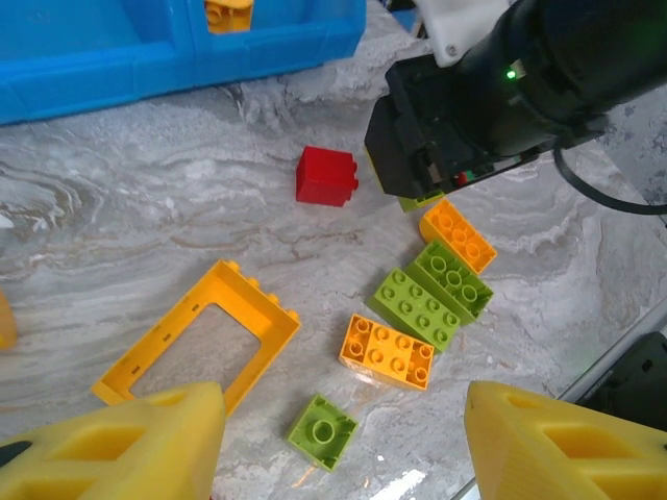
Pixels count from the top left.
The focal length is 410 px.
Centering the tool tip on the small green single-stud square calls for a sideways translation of 0.4 in to the left.
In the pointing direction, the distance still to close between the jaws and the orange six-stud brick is 5.9 in.
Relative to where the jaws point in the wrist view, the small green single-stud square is 5.1 in down.
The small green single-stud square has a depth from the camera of 9.5 in.
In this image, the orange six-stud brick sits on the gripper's right.
